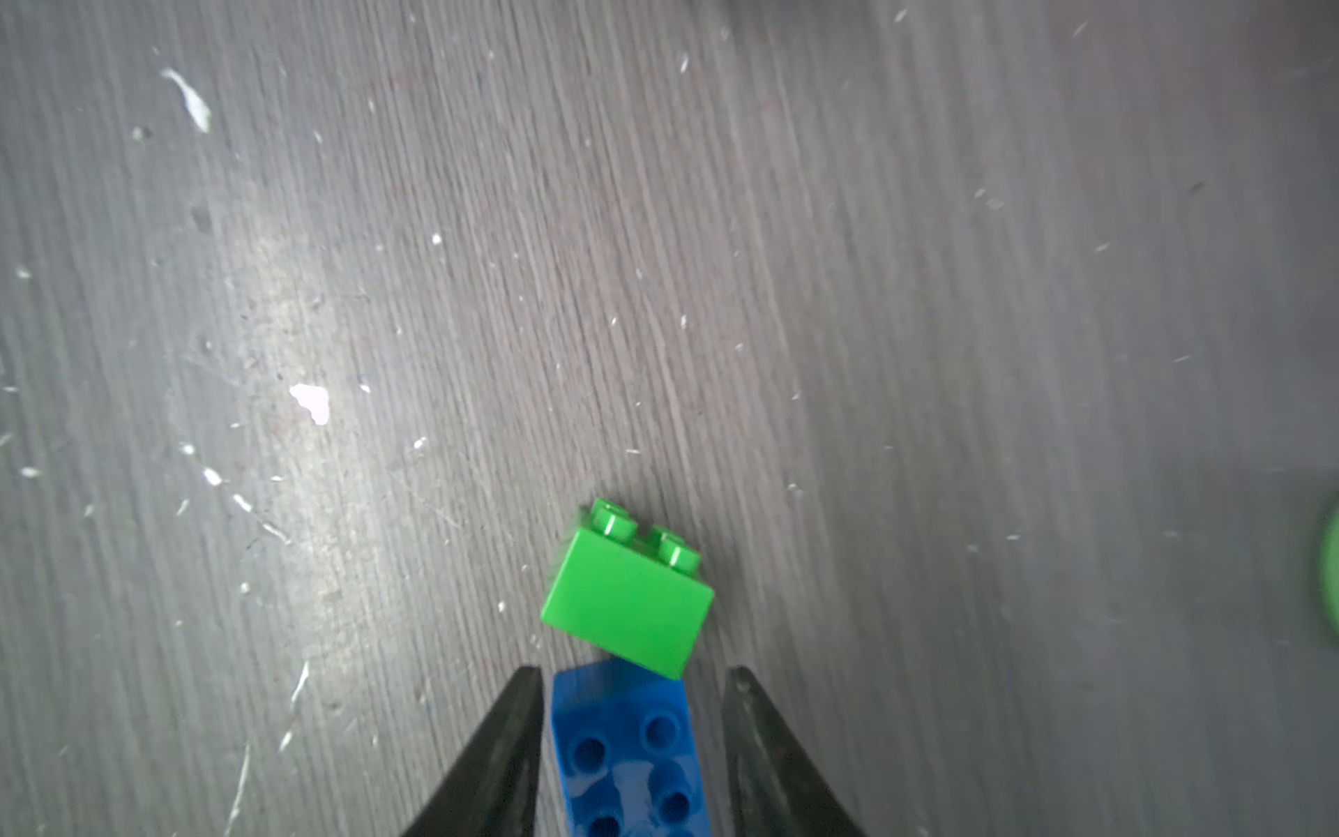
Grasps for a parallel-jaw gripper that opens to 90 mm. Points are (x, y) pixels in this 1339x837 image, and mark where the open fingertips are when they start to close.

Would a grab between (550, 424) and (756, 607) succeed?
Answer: Yes

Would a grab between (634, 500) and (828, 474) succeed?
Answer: No

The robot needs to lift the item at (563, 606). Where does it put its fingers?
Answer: [[585, 655], [663, 474]]

